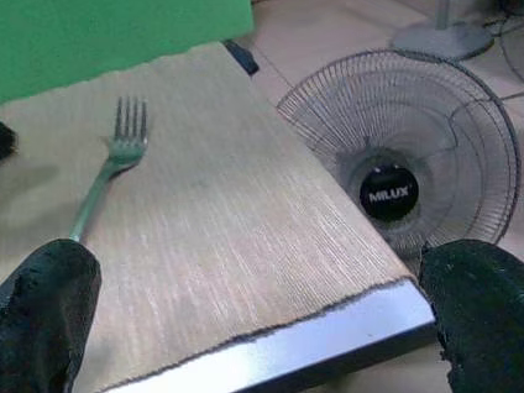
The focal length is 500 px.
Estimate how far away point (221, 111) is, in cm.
34.7
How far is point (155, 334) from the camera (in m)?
0.212
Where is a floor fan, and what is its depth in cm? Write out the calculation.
Location: (394, 155)
Edge pixels: (348, 55), (499, 239)
Size in pixels = √((499 - 348)² + (239 - 55)²) = 238 px
True size ≈ 37.1 cm
Depth = focal length × true size / size in pixels = 500 × 37.1 / 238 = 77.9 cm
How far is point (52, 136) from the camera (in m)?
0.368
